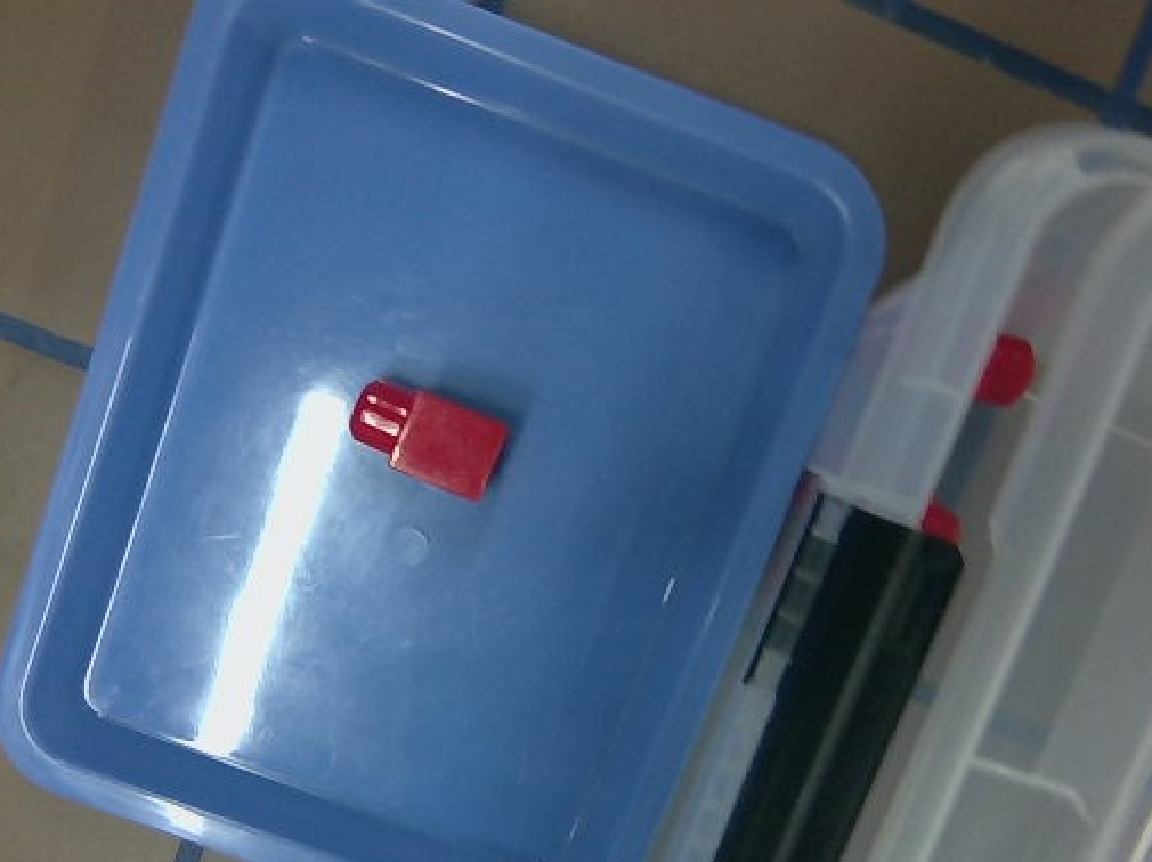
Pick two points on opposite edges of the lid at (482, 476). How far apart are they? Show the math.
True span ≈ 26.3 cm
Edge pixels: (99, 341), (759, 574)
Span in the image = sqrt((759 - 99)^2 + (574 - 341)^2) = 700 px
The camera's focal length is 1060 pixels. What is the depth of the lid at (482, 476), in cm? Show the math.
Distance = focal length * true span / span in the image = 1060 * 26.3 / 700 = 39.8 cm
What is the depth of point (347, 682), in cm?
44.3
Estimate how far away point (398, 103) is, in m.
0.405
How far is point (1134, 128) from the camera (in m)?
0.410
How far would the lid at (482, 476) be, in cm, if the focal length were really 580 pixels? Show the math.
Distance = focal length * true span / span in the image = 580 * 26.3 / 700 = 21.8 cm
